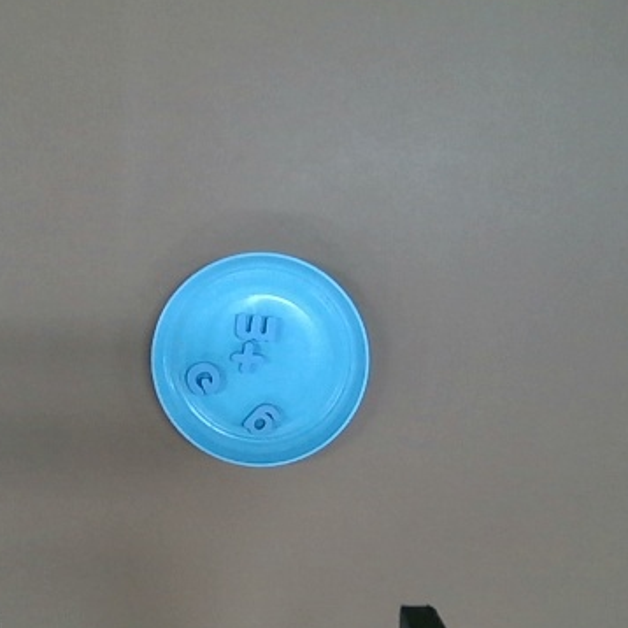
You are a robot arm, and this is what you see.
Would the blue plate make it through a 10 centimetres-wide passage? Yes or no? No
Estimate the camera's range to the blue plate. Measure in cm. Leave out the unit. 63.0
